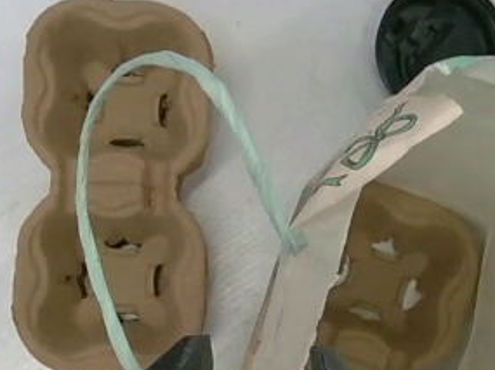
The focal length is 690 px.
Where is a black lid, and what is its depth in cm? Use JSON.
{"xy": [440, 19], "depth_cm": 45.6}
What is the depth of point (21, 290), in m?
0.378
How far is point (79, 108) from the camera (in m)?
0.413
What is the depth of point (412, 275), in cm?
46.0
